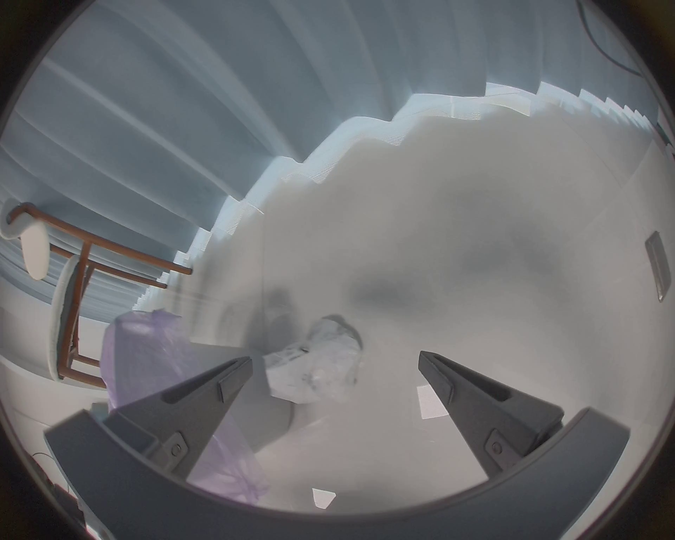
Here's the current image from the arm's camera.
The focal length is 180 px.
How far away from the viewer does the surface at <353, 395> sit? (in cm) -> 21.5 centimeters
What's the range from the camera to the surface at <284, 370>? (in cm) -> 17.3 centimeters
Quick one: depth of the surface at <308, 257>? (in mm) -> 321 millimeters
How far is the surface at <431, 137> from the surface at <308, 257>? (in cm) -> 33.1 centimeters
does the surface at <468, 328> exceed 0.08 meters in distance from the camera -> yes
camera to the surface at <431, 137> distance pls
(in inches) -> 10.9 inches
